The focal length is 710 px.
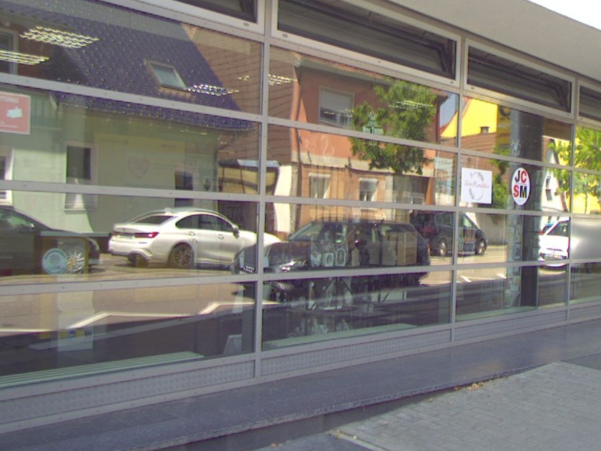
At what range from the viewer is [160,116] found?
1248cm

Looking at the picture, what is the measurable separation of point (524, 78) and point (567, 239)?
2011mm

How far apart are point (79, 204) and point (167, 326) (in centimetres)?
349

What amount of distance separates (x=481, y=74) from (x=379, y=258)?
8.33ft

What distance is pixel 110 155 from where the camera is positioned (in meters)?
11.0

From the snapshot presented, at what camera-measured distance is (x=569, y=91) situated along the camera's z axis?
8.71 meters

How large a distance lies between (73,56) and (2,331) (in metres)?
2.94

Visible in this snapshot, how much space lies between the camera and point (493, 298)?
8.68 m

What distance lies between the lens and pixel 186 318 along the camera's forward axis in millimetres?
9167

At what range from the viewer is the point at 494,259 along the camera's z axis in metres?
8.67

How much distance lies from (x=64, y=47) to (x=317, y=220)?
3299 mm

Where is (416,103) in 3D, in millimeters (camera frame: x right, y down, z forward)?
(1681, -1695, 10237)

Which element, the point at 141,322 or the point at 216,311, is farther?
the point at 141,322

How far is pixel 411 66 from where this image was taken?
6.35m

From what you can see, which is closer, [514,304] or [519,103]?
[519,103]

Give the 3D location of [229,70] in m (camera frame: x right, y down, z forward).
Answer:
(-0.81, -1.71, 8.18)

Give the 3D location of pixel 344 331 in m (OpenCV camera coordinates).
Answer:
(0.48, 1.11, 7.66)

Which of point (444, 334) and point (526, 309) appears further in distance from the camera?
point (526, 309)

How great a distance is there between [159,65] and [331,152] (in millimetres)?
2654

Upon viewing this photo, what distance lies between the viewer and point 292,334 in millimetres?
7152

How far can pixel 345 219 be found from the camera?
6616mm

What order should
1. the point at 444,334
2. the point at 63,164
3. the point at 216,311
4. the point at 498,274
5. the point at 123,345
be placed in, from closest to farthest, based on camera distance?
the point at 216,311 < the point at 444,334 < the point at 123,345 < the point at 498,274 < the point at 63,164

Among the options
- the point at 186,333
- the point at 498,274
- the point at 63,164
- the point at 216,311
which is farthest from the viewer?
the point at 63,164
